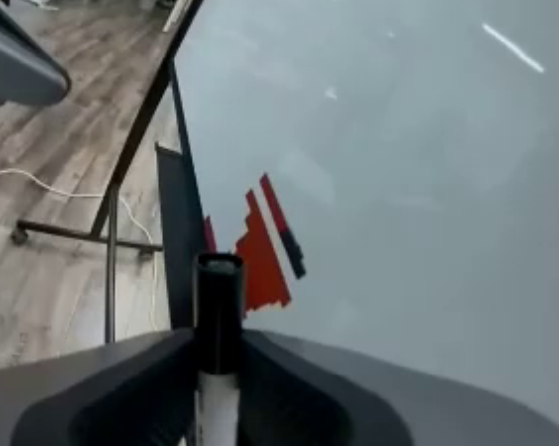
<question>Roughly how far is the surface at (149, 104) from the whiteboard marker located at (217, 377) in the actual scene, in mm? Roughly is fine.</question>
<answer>roughly 710mm</answer>
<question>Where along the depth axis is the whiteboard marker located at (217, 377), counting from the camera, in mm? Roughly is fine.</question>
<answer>Approximately 108mm.</answer>
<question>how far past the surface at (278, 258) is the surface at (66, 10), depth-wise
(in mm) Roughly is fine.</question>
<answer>The gap is 1721mm.</answer>
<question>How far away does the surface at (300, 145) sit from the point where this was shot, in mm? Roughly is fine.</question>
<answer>The surface at (300, 145) sits about 223mm away.</answer>
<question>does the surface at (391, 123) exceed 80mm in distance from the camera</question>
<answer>yes</answer>
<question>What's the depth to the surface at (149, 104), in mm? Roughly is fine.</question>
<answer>I'd estimate 650mm.</answer>
